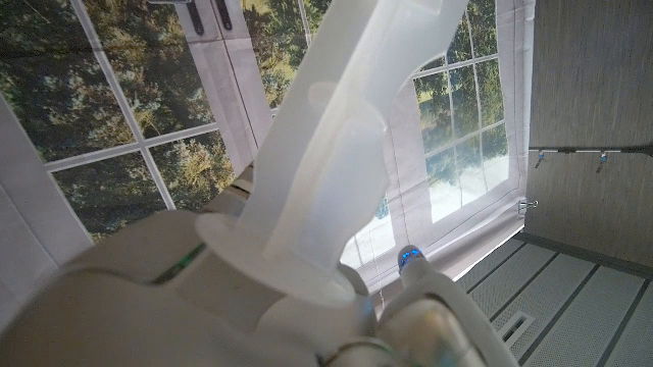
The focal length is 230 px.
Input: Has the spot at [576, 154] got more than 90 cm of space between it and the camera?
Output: yep
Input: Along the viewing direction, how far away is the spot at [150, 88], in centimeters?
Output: 35.6 cm, roughly.
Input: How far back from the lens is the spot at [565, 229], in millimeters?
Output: I'd say 1706 mm.
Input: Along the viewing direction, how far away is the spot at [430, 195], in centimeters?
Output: Around 66.9 cm.
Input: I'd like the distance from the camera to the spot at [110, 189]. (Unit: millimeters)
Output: Depth: 354 mm.
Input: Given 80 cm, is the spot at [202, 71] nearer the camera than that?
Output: yep
